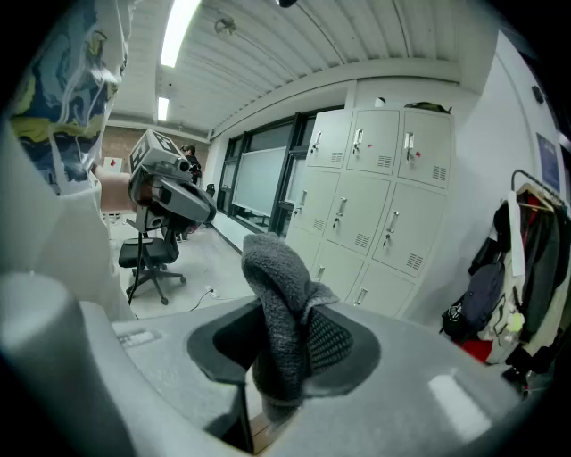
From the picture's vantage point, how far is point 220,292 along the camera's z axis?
1.371m

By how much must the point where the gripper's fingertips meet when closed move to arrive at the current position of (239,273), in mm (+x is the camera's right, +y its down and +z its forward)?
(-658, 598, 1723)

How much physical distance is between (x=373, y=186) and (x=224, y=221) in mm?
3193

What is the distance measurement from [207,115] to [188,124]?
3.684 feet

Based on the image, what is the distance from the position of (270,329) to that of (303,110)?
2.904 m

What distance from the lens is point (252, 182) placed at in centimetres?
295.2

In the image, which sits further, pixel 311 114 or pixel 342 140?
pixel 311 114

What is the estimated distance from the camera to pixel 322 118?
82.3cm

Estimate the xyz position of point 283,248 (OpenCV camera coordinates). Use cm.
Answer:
(-0.2, 1.5, 9.7)

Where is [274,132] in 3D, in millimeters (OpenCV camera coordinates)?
(-249, -2125, 2597)

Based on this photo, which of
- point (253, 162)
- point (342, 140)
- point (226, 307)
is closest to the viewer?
point (226, 307)

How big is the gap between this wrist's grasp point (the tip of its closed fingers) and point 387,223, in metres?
0.711

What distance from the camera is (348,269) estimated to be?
2.362 ft

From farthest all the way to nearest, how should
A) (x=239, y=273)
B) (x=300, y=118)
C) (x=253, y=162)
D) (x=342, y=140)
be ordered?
(x=253, y=162)
(x=300, y=118)
(x=239, y=273)
(x=342, y=140)

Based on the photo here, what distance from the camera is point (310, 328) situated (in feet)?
0.262

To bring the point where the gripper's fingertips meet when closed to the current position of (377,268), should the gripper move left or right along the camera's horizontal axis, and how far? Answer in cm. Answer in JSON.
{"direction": "right", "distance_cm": 48.9}

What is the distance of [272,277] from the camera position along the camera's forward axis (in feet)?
0.283

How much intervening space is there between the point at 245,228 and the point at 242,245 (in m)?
0.563

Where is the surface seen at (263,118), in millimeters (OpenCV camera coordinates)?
(-470, -2361, 2382)

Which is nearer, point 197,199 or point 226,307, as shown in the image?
point 226,307

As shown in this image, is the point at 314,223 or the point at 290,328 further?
the point at 314,223

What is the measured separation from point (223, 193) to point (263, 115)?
2.483m

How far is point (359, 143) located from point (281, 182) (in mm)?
1762

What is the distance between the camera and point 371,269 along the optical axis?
0.631m

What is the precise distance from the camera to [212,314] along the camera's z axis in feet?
0.212

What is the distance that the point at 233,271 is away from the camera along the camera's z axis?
6.020 ft

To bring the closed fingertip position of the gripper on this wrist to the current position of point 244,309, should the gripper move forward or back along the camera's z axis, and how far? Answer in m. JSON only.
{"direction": "back", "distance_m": 0.030}
